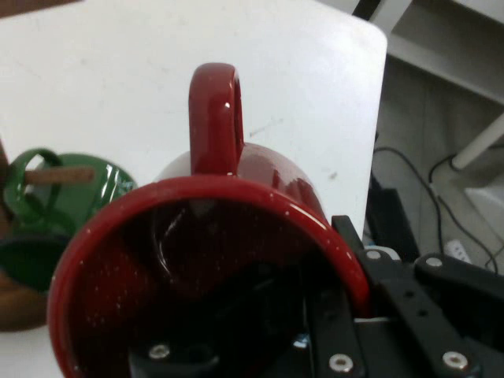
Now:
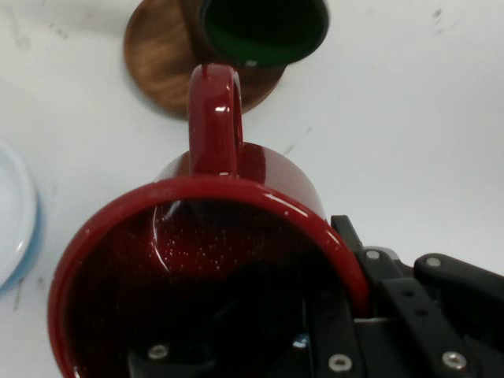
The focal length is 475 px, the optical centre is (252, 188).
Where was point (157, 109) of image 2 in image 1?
out of view
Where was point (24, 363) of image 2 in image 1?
out of view
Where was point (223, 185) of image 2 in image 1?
moved
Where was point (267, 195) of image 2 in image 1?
moved
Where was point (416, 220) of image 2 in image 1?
out of view
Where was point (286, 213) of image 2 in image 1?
moved
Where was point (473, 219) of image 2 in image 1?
out of view
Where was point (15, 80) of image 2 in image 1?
out of view
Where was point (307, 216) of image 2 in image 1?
moved
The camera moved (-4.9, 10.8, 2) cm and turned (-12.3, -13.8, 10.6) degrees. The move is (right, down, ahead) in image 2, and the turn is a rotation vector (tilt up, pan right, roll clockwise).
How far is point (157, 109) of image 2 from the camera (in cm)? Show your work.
Same point in image 1: out of view, so can't triangulate
Depth by eye ~ 42.1 cm
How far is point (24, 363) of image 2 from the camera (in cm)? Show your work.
Same point in image 1: out of view, so can't triangulate
Depth by eye ~ 36.5 cm
